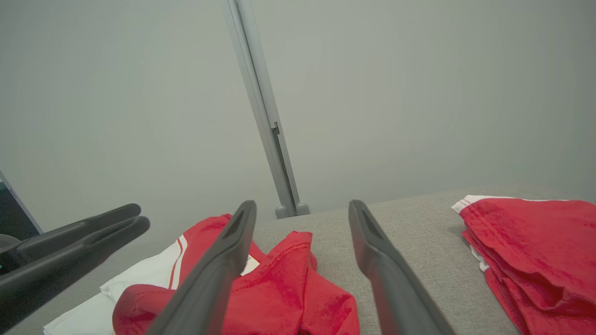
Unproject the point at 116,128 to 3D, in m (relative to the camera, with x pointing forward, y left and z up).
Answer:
(0.671, 0.544, 0.175)

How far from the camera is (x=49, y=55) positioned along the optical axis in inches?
23.35

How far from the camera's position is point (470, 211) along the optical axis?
246 mm

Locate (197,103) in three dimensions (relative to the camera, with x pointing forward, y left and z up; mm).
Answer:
(637, 283, 232)

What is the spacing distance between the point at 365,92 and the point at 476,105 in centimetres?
29.3

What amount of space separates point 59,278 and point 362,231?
15.7 centimetres

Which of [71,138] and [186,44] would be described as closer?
[186,44]

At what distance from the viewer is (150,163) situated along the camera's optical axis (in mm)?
711

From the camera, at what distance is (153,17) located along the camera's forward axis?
55.6 cm

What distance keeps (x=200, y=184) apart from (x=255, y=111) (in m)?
0.295

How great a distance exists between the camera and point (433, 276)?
0.723ft

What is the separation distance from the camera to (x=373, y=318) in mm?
196

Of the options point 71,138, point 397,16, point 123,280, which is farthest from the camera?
point 71,138

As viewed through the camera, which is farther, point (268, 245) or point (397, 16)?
point (397, 16)

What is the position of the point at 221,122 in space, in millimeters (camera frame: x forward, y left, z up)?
(654, 220, 184)

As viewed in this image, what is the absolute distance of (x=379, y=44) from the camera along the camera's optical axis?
1.815ft

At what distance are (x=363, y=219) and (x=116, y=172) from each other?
2.910 feet

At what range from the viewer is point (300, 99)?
616 millimetres

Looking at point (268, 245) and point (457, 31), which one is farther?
point (457, 31)

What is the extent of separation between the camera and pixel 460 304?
0.188 metres

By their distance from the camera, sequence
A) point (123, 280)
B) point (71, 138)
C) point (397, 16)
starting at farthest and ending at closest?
point (71, 138), point (397, 16), point (123, 280)

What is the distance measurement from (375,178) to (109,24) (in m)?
0.828

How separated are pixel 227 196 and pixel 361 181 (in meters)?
0.426
